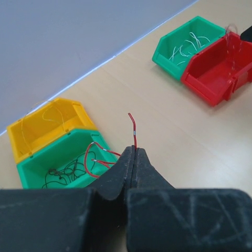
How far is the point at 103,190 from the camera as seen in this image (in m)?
0.074

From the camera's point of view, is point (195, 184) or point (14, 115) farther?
point (14, 115)

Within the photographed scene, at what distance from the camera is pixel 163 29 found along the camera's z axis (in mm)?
720

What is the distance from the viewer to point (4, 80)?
0.545 meters

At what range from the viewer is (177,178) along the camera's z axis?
1.373 ft

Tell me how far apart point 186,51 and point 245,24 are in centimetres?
22.7

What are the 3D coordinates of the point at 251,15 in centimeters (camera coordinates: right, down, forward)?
(42.2, -37.0, 65.4)

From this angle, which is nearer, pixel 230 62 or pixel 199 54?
pixel 199 54

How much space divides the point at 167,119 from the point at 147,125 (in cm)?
5.2

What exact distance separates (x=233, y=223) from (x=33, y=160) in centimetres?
46.3

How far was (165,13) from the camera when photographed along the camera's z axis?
28.86 inches

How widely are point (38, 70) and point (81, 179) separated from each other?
355mm

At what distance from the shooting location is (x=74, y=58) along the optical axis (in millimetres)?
625

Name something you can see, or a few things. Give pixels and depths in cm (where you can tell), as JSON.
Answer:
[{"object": "yellow bin", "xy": [37, 134], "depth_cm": 55.3}, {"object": "green bin", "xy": [61, 150], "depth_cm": 46.1}, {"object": "bare tan wooden table", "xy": [194, 147], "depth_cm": 44.7}, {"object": "cables", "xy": [134, 134]}]

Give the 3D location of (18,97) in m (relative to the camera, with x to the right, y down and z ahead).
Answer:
(-0.295, -0.079, 0.592)

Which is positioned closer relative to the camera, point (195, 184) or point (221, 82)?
point (195, 184)

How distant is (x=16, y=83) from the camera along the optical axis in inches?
22.34

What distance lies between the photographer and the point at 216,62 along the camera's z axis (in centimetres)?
54.6
